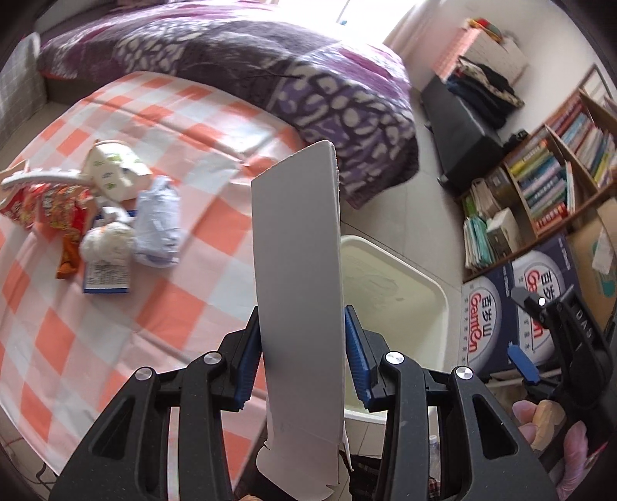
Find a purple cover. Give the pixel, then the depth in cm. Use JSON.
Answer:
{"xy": [239, 58], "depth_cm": 33.9}

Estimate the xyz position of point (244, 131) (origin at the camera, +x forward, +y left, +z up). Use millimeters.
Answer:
(332, 94, 195)

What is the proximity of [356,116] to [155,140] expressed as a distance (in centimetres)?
34.5

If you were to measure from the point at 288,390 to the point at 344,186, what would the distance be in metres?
0.41

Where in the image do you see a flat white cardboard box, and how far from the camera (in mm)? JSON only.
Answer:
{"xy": [299, 278], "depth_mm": 93}

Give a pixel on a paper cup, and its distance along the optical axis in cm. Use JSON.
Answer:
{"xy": [112, 174], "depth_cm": 18.5}

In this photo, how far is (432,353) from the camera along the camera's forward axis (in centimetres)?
30.0

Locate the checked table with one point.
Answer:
(96, 320)

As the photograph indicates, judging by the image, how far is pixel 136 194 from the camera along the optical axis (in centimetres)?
20.7

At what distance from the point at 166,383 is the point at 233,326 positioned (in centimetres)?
15.9

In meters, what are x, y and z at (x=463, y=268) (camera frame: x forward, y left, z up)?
(0.802, -0.645, -0.051)

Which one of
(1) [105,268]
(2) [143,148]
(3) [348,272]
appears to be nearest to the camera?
(1) [105,268]

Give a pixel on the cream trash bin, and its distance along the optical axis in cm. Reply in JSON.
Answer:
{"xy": [436, 285], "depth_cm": 33.3}

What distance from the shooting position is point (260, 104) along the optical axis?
39.6cm

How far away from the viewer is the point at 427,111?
140.1 centimetres

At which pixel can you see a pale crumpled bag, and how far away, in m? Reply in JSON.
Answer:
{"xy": [158, 227], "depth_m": 0.189}

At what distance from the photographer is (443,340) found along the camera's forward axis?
0.29 metres

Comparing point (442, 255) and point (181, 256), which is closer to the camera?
point (181, 256)

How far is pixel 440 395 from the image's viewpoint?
0.205 feet

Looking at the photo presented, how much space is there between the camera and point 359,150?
398mm

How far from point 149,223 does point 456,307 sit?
881mm

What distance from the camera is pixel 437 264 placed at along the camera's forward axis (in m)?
0.75

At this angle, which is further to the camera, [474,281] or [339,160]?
[474,281]
